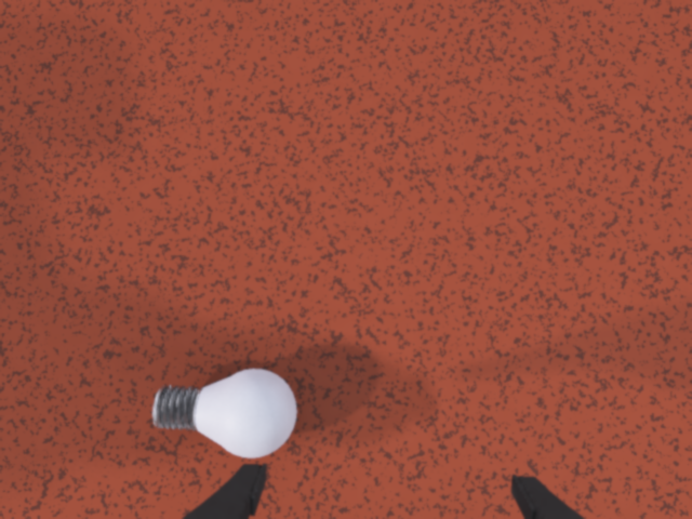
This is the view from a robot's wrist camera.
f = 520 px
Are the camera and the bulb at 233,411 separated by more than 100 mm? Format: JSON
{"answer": true}
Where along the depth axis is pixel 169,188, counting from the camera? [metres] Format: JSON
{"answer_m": 0.195}
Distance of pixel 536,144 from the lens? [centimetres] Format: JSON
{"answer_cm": 19.2}
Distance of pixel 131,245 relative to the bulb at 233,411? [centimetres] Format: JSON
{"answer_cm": 7.8}
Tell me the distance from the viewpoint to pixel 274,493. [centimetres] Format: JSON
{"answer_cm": 17.6}
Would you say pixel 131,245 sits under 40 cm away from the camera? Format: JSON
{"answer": true}
